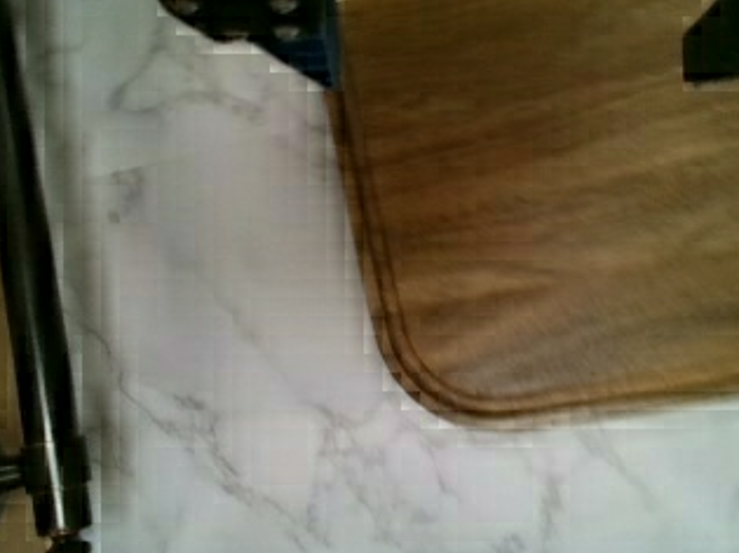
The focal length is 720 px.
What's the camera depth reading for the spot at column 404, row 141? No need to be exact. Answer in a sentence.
I'd say 357mm.
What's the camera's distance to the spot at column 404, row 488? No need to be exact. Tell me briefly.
Somewhere near 355mm.
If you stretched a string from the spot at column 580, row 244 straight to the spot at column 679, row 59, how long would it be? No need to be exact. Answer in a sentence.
It comes to 99mm.
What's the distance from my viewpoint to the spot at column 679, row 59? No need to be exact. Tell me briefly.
Approximately 341mm.
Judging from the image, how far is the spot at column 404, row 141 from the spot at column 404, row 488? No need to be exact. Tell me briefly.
About 170mm.
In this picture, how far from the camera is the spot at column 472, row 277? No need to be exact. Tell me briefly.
Around 346mm.
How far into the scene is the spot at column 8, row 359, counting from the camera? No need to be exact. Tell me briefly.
349mm from the camera.
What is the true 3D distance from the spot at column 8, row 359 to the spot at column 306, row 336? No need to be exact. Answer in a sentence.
I get 143mm.
